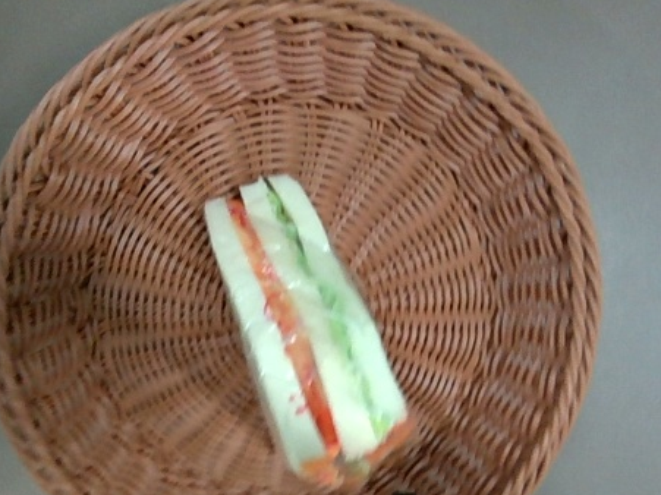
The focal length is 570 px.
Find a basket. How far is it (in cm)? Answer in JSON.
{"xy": [122, 333], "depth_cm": 30.3}
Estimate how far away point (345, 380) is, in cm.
20.4
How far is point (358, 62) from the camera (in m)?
0.259
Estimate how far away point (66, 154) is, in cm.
25.4
